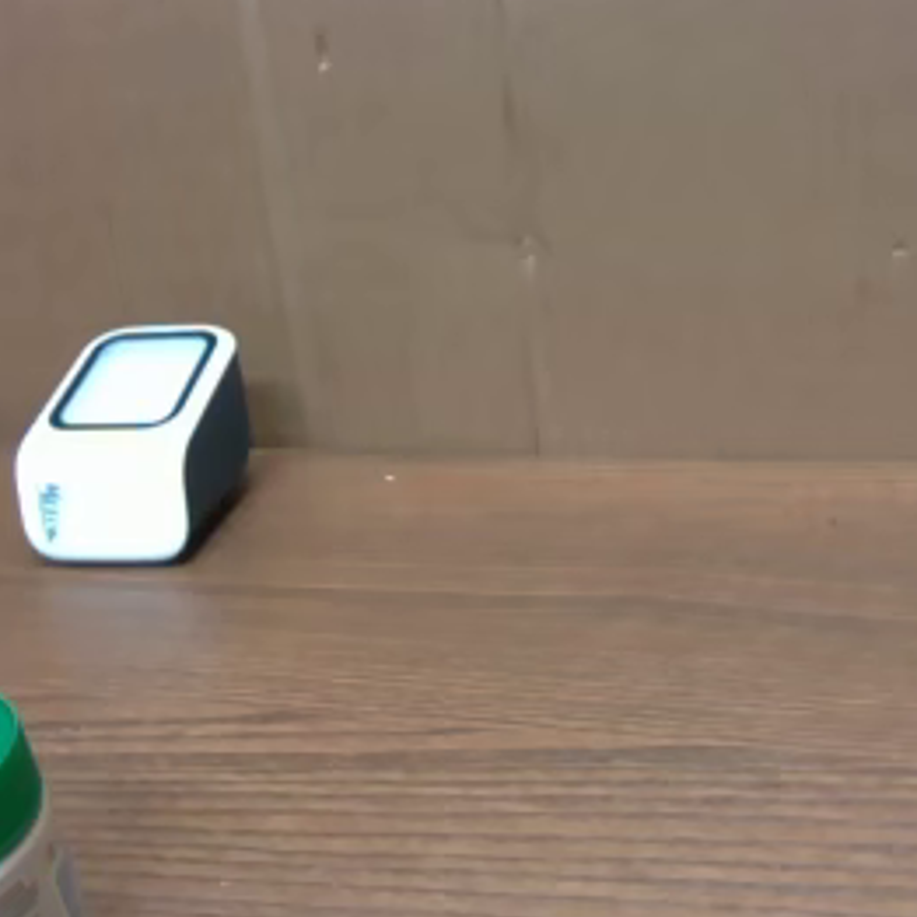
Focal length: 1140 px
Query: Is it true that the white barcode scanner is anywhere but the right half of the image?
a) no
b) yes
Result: b
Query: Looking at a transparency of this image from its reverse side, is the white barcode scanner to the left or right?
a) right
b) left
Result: a
